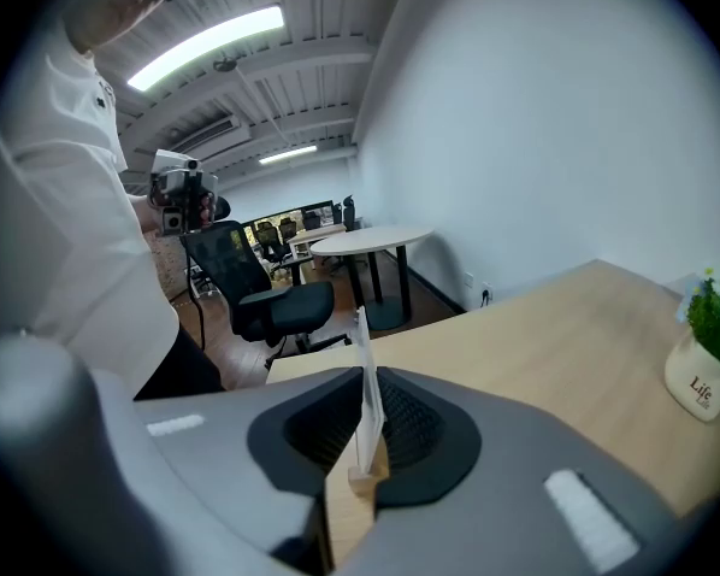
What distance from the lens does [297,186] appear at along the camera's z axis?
16.739 ft

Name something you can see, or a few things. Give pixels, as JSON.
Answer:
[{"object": "card stand", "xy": [367, 397]}]

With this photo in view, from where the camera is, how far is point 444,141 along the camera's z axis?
99.1 cm

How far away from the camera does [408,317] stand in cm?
161.3

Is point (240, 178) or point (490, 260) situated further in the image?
point (240, 178)

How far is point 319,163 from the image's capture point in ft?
16.019

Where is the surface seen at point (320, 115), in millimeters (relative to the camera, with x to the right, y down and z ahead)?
(-862, -3589, 2847)

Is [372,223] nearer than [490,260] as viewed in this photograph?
No

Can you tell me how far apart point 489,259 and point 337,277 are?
248.2cm

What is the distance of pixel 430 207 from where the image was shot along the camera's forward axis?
4.936ft

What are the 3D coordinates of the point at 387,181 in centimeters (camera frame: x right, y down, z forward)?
(40.4, -162.8, 249.0)

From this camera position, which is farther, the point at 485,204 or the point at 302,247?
the point at 302,247

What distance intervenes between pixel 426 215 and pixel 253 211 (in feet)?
18.836

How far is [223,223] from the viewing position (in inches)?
37.30

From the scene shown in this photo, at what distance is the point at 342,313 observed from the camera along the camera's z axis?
6.529 feet

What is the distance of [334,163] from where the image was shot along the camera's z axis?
4.945m

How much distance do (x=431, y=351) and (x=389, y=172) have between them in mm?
2720

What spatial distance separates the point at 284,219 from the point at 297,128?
3.008 m
